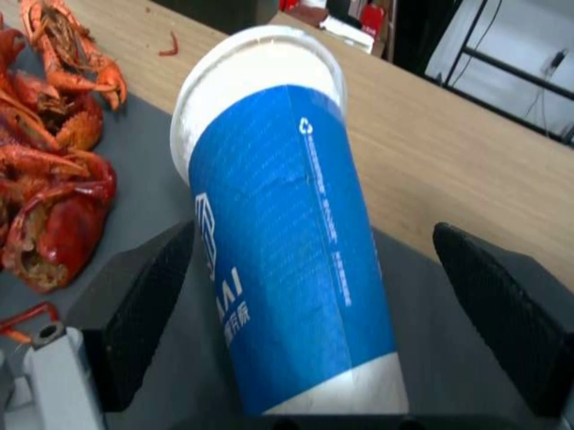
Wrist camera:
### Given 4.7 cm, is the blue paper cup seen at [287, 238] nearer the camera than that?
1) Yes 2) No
2) No

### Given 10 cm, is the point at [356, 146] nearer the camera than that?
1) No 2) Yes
1) No

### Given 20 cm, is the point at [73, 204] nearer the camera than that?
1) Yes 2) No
1) Yes

